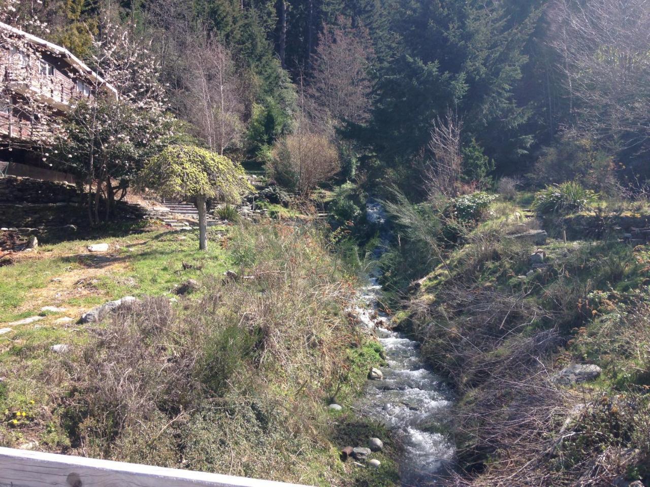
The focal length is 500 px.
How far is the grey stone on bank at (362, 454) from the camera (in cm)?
699.6
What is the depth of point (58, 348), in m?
6.701
